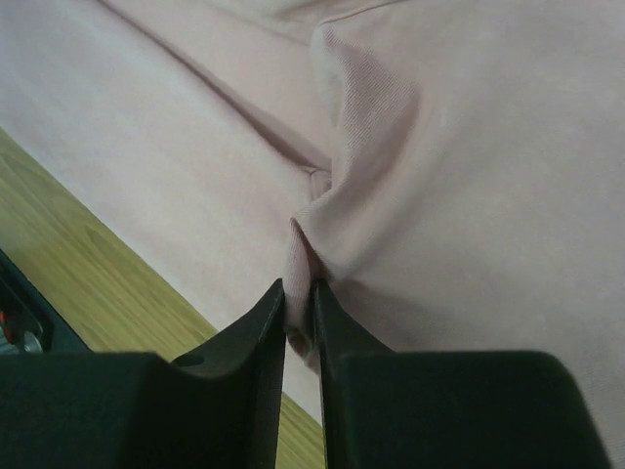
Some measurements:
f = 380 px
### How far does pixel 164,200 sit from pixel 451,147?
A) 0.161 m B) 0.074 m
A) 0.161 m

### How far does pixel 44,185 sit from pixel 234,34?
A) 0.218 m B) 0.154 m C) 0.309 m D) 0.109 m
A) 0.218 m

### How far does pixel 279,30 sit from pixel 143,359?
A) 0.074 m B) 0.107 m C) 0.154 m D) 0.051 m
C) 0.154 m

